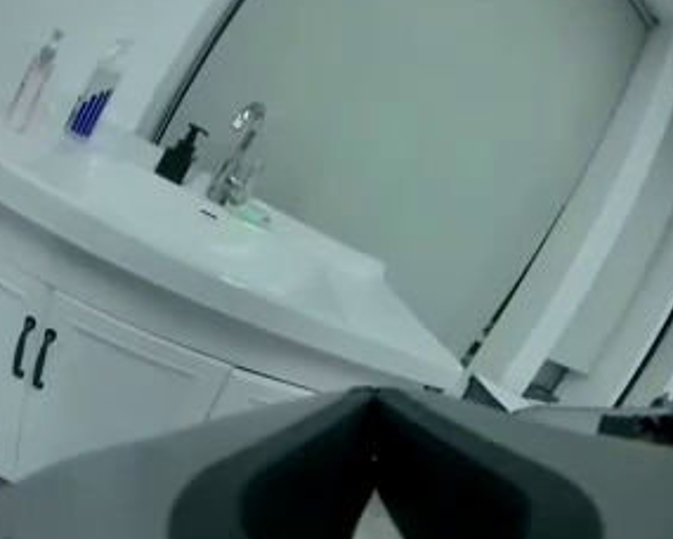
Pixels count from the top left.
Now find how far the surface at column 324, row 213 is from the faucet @ column 246, row 147. (in inches)

Estimated: 16.6 in.

Is the faucet @ column 246, row 147 more remote from the camera than the surface at column 608, row 268?

no

How far apart are the surface at column 341, row 232 and the surface at column 55, row 154 in real space, point to point in inches?

Roughly 34.1 in in a straight line.

what is distance of the surface at column 341, row 232 to the camera
(in inches)

About 48.1 in from the camera.

